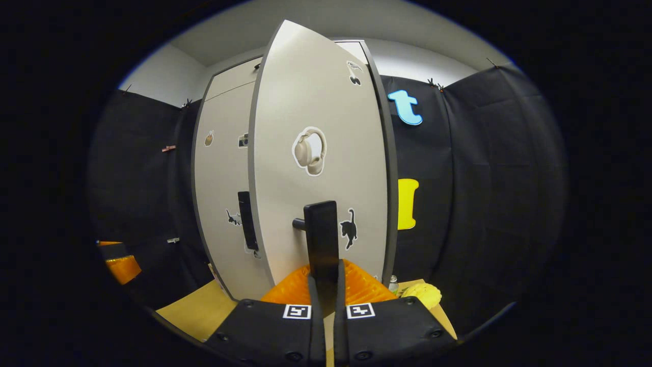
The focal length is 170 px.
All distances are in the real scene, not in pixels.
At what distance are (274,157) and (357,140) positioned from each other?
0.12 m

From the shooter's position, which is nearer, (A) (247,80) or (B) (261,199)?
(B) (261,199)

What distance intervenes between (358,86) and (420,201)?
78.8 cm

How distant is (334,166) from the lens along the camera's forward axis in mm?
177

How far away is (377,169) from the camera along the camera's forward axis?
0.23 metres

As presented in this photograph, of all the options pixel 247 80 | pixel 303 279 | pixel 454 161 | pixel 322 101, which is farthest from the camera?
pixel 454 161

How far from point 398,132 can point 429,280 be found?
3.655 ft

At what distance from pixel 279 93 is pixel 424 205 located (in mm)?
912

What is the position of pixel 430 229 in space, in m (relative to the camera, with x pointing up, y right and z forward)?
(-0.280, 0.604, 0.792)

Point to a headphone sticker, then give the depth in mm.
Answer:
(309, 151), 153 mm

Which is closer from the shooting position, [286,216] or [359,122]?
[286,216]

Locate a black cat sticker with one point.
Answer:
(349, 228)

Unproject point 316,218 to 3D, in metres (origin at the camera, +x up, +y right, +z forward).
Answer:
(-0.025, -0.008, 0.114)

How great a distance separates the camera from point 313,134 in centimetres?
15.5

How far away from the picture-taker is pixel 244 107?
0.34 m

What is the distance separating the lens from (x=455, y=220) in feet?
2.40

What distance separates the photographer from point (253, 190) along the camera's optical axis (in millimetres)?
115

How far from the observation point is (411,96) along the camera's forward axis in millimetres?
771

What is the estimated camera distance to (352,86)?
205 mm
